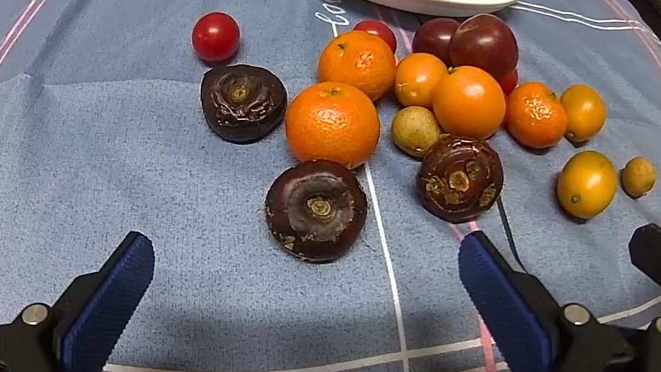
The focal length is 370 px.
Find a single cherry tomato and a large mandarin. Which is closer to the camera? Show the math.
Single cherry tomato: pixel (215, 36), depth ≈ 21.7 cm
Large mandarin: pixel (332, 124), depth ≈ 16.3 cm
Depths: 16.3 < 21.7
Closer: large mandarin
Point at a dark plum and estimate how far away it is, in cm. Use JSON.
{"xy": [484, 45], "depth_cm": 18.1}
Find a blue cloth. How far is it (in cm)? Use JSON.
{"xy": [68, 109], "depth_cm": 19.6}
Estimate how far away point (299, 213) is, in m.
0.150
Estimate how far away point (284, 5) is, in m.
0.270
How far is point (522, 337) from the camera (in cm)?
6.5
